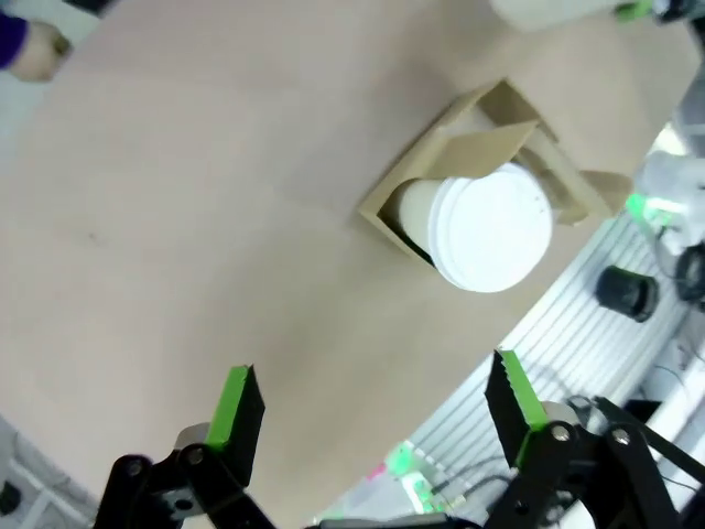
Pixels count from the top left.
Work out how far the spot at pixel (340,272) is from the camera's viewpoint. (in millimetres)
421 millimeters.
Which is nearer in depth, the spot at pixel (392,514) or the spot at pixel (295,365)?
The spot at pixel (295,365).
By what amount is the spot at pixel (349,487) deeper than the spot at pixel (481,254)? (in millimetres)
225 millimeters.
